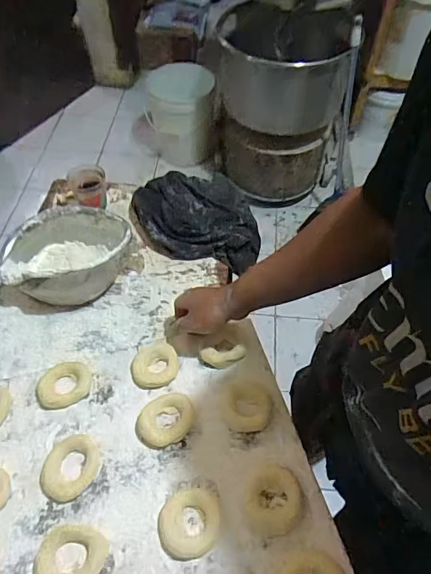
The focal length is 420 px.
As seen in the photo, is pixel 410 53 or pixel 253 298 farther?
pixel 410 53

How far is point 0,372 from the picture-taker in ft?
2.188

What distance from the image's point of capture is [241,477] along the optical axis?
525 mm

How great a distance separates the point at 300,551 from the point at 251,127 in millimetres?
1538

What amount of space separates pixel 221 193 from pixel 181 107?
1.454 m

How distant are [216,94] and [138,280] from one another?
4.883ft

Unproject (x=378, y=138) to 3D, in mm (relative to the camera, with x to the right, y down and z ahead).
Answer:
(937, -853, 2439)

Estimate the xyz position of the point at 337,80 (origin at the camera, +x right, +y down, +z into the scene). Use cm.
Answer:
(46.5, -78.8, 161.2)

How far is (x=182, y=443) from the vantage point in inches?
22.04

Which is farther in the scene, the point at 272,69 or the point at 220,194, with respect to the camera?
the point at 272,69

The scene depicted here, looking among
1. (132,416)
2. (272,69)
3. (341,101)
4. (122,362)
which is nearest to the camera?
(132,416)

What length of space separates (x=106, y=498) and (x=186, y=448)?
4.48 inches

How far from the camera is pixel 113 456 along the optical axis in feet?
1.837

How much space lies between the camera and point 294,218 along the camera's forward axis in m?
2.061

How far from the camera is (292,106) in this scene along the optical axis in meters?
1.654

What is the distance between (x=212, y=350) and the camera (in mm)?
640

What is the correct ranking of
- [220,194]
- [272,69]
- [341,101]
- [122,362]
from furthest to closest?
1. [341,101]
2. [272,69]
3. [220,194]
4. [122,362]

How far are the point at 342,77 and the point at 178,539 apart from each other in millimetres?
1653

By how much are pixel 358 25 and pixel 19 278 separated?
56.38 inches

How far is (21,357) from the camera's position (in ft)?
2.236

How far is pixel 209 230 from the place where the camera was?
79.3cm

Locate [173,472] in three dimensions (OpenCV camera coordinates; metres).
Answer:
(-0.054, 0.235, 0.537)

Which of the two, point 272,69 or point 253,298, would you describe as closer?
point 253,298
